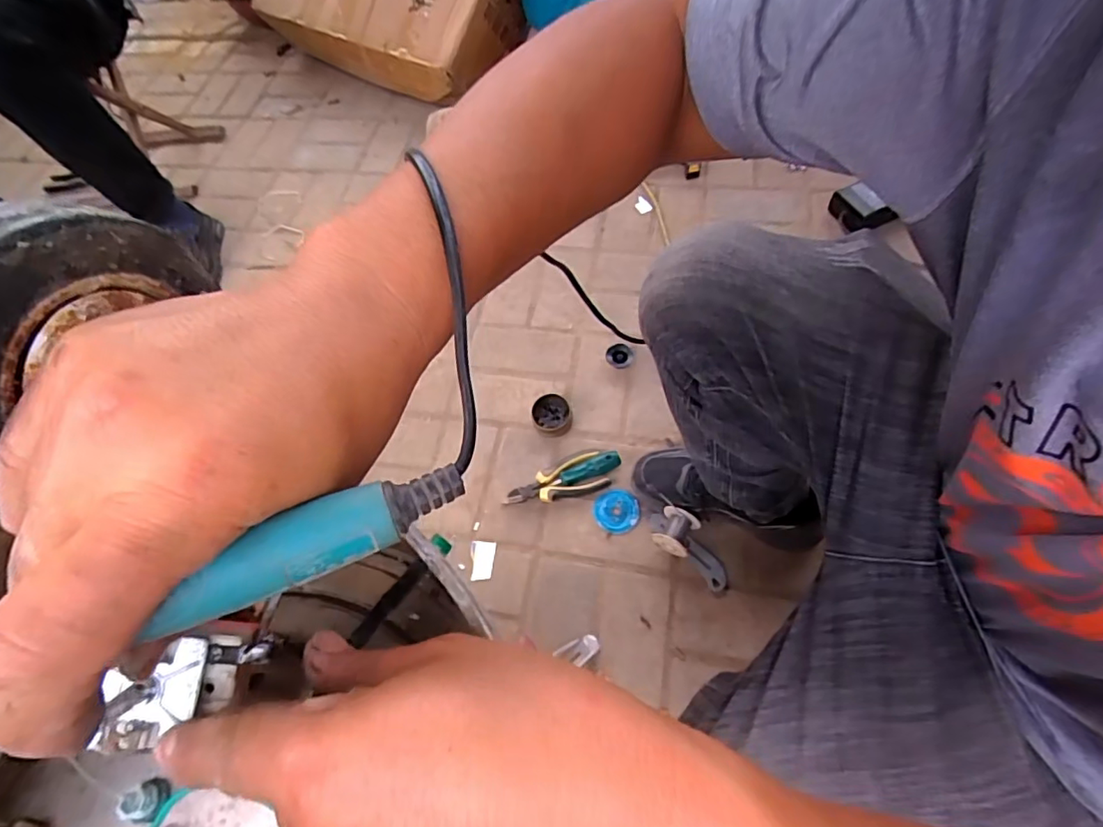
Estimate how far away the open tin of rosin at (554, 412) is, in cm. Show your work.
Edge pixels: (553, 393), (553, 436)
Real size ≈ 7.2 cm
Size in pixels = 436 − 393 = 43 px
Focal length ≈ 550 px
Depth = focal length × real size / size in pixels = 550 × 7.2 / 43 = 92.1 cm
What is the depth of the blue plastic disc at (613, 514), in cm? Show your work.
Edge pixels: (592, 511), (640, 511)
Real size ≈ 7.3 cm
Size in pixels = 640 − 592 = 48 px
Depth = focal length × real size / size in pixels = 550 × 7.3 / 48 = 83.6 cm
